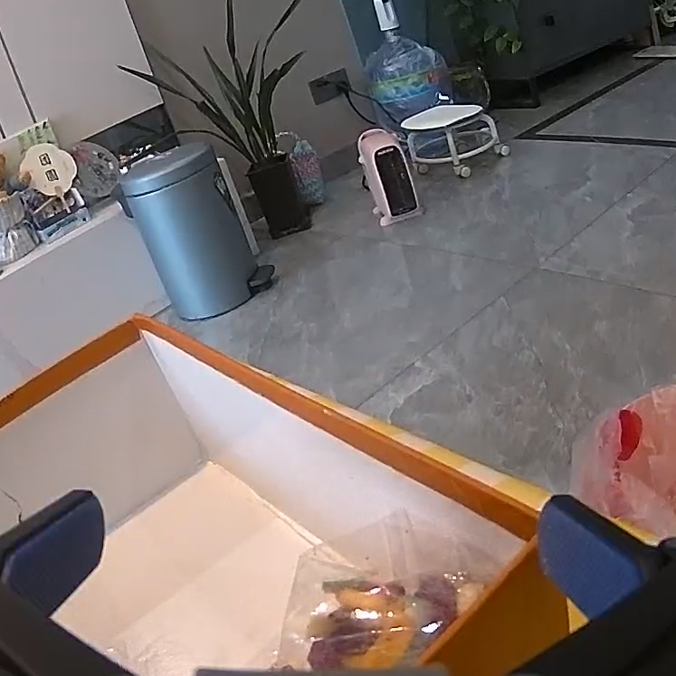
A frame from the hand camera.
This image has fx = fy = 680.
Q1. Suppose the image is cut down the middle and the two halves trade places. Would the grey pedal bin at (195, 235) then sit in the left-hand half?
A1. No

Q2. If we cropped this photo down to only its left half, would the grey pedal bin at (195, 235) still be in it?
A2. Yes

